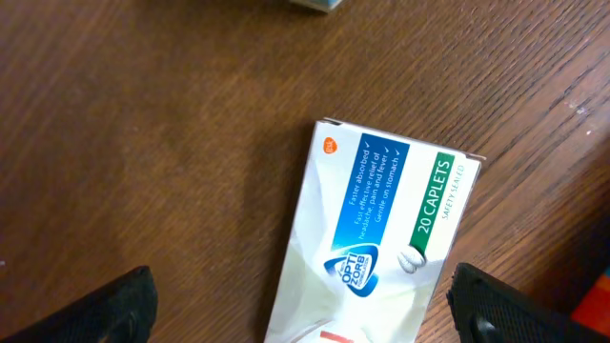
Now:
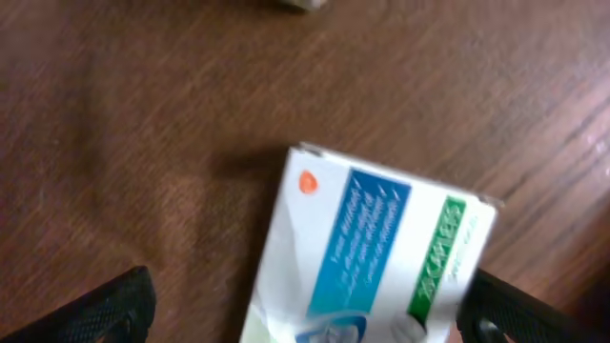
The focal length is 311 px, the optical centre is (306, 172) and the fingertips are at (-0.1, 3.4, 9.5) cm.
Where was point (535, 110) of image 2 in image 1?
[522, 84]
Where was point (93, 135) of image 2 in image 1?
[164, 122]
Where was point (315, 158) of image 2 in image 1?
[335, 128]
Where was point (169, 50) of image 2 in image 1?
[219, 51]
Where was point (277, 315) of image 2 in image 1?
[309, 247]
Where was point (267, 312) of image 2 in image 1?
[301, 245]
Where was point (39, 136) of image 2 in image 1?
[123, 125]
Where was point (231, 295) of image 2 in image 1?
[273, 244]
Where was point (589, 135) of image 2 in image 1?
[571, 103]
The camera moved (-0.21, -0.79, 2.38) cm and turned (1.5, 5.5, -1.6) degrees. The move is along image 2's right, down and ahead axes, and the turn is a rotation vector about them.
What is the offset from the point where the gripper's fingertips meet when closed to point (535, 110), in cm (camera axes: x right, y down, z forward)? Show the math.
Same point in image 1: (522, 84)
Lens distortion: small
Corrected for the turn = (522, 84) rotated by (-1.5, -5.5, 1.6) degrees = (481, 103)
Disparity in x = 481 - 535 = -54 px
Pixels from centre = 481 - 306 = 175 px
Depth = (focal length * move right - pixels from centre * move ahead) / disparity = (311 * (-0.21) - 175 * 2.38) / (-54) = (-65.31 - 416.5) / (-54) = -481.81 / (-54) = 8.9 cm
Right of the camera = (x - centre x) * depth / focal length = (535 - 306) * 8.9 / 311 = 6.6 cm
Down from the camera = (y - centre y) * depth / focal length = (110 - 172) * 8.9 / 311 = -1.8 cm
Offset = (right, down, depth) - fingertips = (6.6, -1.8, 8.9) - (-0.1, 3.4, 9.5) = (6.7, -5.2, -0.6) cm
Between the fingers? no
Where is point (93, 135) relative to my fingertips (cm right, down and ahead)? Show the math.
Same point in image 1: (164, 122)
Lens distortion: small
Corrected for the turn = (164, 122) rotated by (-1.5, -5.5, 1.6) degrees = (128, 123)
Disparity in x = 128 - 93 = 35 px
Pixels from centre = 128 - 306 = -178 px
Depth = (focal length * move right - pixels from centre * move ahead) / disparity = (311 * (-0.21) - (-178) * 2.38) / 35 = (-65.31 - (-423.64)) / 35 = 358.33 / 35 = 10.2 cm
Right of the camera = (x - centre x) * depth / focal length = (93 - 306) * 10.2 / 311 = -7.0 cm
Down from the camera = (y - centre y) * depth / focal length = (135 - 172) * 10.2 / 311 = -1.2 cm
Offset = (right, down, depth) - fingertips = (-7.0, -1.2, 10.2) - (-0.1, 3.4, 9.5) = (-6.9, -4.6, 0.7) cm
Between the fingers? no
